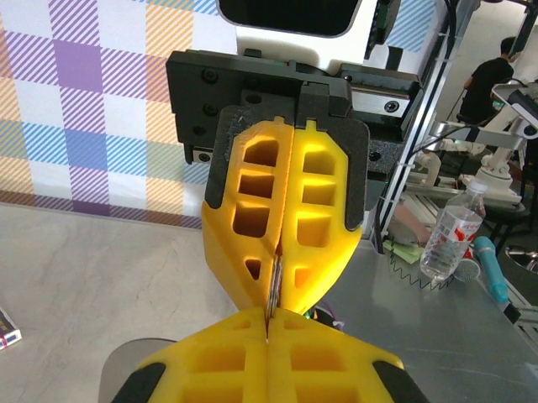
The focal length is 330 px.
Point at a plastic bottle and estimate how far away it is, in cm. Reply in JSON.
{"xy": [460, 220], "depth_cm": 63.9}
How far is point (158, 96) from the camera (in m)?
0.680
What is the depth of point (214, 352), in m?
0.072
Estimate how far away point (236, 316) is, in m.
0.084
